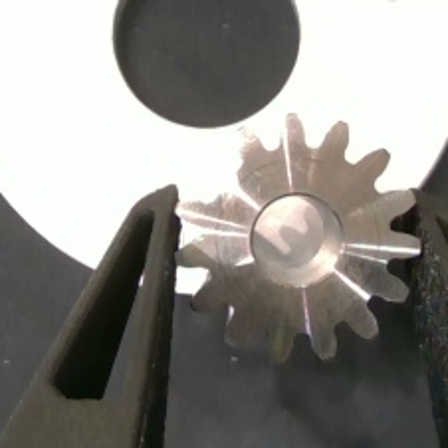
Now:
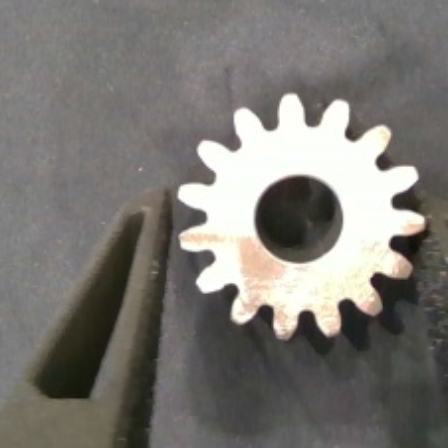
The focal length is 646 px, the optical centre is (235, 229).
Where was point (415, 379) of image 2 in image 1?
out of view
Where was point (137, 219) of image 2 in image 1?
on the gripper
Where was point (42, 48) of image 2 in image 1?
out of view
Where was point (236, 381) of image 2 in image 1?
out of view
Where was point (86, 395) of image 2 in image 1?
on the gripper
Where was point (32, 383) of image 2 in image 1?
on the gripper
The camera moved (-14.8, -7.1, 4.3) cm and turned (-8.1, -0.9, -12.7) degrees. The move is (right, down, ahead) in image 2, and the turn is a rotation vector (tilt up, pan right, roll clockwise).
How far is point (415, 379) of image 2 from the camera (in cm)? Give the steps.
Match in image 1: out of view, so can't triangulate
Depth by eye ≈ 13.8 cm
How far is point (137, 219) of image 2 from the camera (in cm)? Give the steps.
Match in image 1: it moves with the camera, so can't triangulate
Depth by eye ≈ 11.4 cm
